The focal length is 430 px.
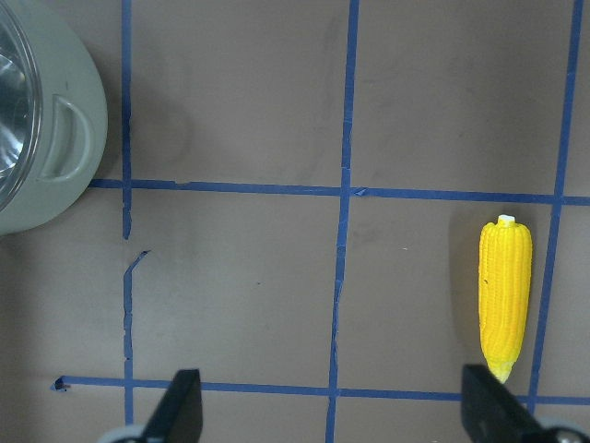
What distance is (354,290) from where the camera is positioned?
490mm

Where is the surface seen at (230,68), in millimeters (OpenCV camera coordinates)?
(-70, -165, 457)

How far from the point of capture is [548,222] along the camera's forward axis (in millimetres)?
475

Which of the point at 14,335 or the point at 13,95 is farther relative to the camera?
the point at 14,335

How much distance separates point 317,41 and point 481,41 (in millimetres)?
173

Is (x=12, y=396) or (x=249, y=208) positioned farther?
(x=12, y=396)

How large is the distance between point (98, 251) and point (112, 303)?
0.204ft

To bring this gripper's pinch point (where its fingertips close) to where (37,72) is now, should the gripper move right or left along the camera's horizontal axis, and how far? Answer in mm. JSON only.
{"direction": "left", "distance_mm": 212}

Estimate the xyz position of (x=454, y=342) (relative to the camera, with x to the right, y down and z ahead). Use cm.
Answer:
(18.3, 13.9, 49.7)

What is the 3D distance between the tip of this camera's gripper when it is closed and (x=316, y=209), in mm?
326

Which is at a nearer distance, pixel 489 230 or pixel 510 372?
pixel 489 230

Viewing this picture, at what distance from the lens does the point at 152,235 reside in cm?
48.5

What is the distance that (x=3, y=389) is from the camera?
514 millimetres

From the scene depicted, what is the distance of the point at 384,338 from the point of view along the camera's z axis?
0.498m

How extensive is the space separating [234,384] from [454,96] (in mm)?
411

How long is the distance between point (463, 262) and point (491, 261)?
4.1 centimetres

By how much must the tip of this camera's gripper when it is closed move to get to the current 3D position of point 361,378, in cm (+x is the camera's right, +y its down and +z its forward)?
(6.5, 12.6, 34.5)

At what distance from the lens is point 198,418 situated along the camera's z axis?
144 mm

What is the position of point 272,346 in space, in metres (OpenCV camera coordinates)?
(-0.028, 0.145, 0.501)

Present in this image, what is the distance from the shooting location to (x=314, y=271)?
0.488 meters

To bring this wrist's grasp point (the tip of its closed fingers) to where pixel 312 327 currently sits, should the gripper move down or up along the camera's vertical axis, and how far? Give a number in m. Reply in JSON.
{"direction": "down", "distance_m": 0.063}

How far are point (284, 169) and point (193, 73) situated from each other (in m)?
0.141

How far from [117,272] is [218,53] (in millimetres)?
269

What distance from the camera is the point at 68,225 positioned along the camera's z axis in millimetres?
484

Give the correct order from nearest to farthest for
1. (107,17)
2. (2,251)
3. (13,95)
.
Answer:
1. (13,95)
2. (107,17)
3. (2,251)

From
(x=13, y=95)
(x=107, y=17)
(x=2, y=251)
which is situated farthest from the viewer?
(x=2, y=251)

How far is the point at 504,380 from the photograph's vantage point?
474mm
